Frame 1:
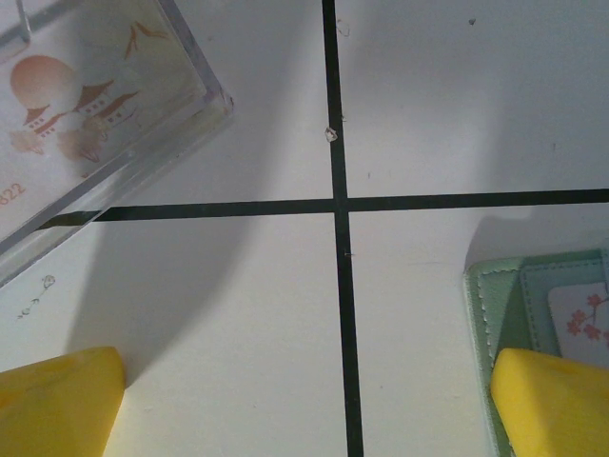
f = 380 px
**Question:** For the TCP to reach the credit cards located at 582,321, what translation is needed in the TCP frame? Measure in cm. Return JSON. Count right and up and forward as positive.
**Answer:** {"right_cm": 6.9, "up_cm": 1.0, "forward_cm": 0.5}

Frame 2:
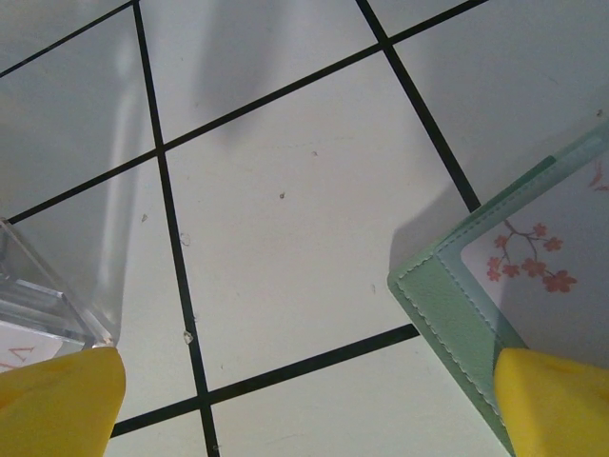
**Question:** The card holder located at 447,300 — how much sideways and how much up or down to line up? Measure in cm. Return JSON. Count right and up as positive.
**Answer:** {"right_cm": 4.0, "up_cm": 0.7}

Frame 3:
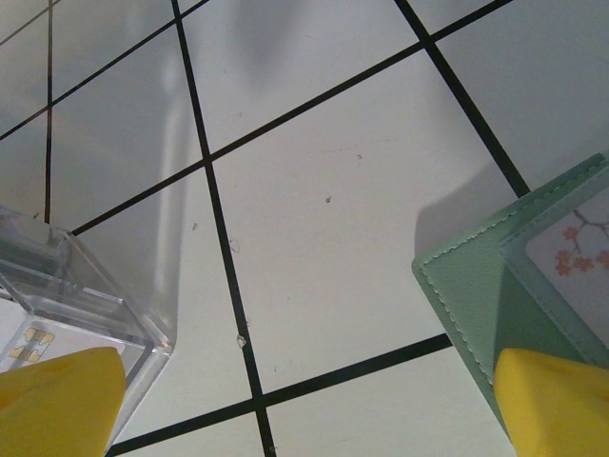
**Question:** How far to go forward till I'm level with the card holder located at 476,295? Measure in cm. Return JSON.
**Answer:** {"value_cm": 1.8}

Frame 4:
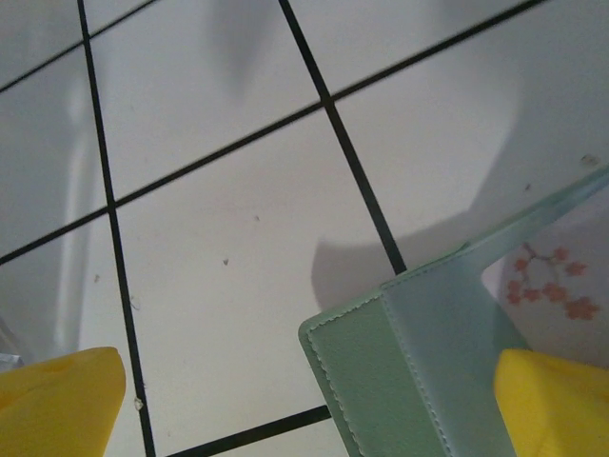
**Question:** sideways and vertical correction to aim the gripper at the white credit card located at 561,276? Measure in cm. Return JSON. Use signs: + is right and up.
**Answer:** {"right_cm": 7.0, "up_cm": 1.5}

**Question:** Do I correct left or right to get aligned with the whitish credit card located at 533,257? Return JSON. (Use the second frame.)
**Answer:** {"value": "right"}

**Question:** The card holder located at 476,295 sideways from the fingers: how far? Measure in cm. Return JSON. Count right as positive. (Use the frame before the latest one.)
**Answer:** {"right_cm": 4.7}

